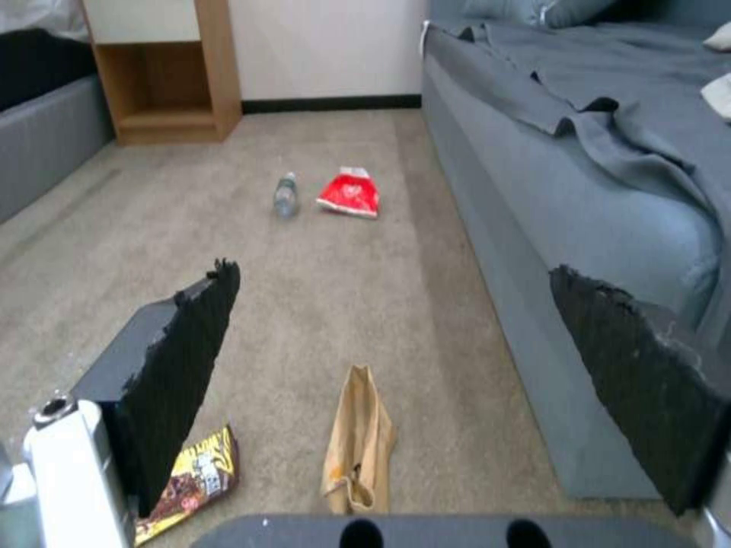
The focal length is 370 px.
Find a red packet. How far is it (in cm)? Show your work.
Pixel: (351, 195)
Edges: (327, 185), (378, 195)
Span in pixels = √((378 - 327)² + (195 - 185)²) = 52 px
True span ≈ 14.2 cm
Distance from the camera = focal length × true span / span in pixels = 370 × 14.2 / 52 = 101.0 cm
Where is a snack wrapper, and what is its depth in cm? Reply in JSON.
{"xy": [204, 474], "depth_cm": 47.7}
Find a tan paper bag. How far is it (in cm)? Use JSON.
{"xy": [354, 488], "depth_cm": 41.2}
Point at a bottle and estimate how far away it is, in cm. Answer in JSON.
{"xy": [285, 196], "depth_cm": 96.1}
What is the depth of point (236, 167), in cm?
125.5
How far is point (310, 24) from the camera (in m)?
1.577
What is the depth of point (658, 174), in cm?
30.8
